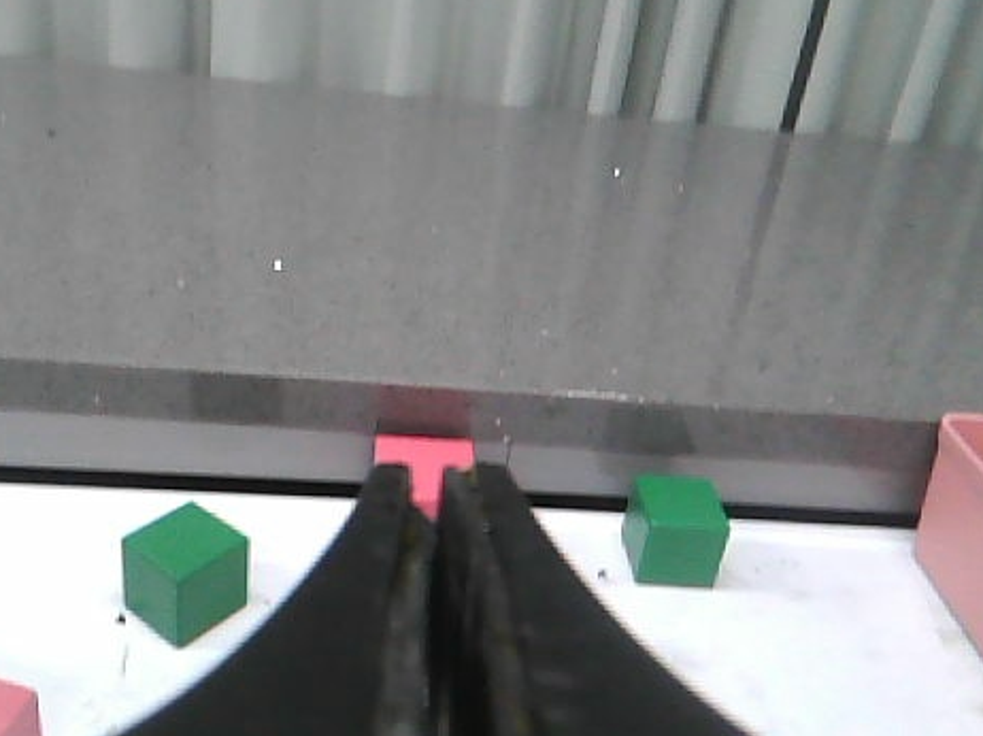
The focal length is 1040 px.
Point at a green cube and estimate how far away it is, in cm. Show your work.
Location: (186, 562)
Edge pixels: (126, 605), (246, 541)
Size in the image = sqrt((246 - 126)^2 + (605 - 541)^2) = 136 px
Actual size: about 7.4 cm
Depth = focal length * actual size / size in the image = 1040 * 7.4 / 136 = 56.6 cm
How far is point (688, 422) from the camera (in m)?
0.654
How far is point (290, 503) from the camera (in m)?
0.661
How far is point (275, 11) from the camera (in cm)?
115.4
